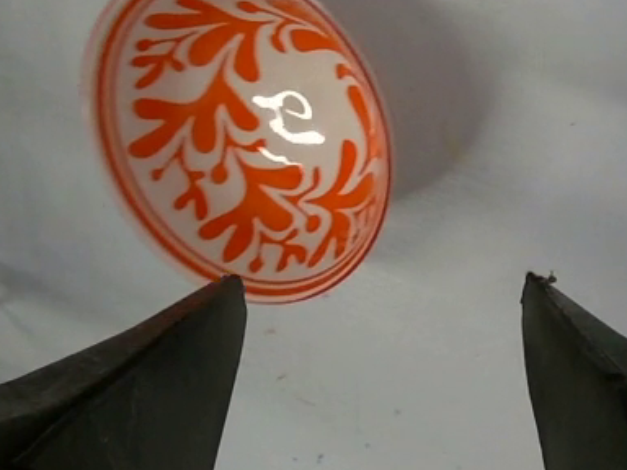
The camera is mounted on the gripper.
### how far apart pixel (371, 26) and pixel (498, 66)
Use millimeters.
49 mm

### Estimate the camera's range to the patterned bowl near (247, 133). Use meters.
0.258 m

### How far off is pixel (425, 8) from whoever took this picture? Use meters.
0.220 m

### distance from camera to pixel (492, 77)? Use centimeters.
21.9 cm

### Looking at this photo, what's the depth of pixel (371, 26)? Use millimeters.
232 mm

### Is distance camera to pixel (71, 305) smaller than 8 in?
no

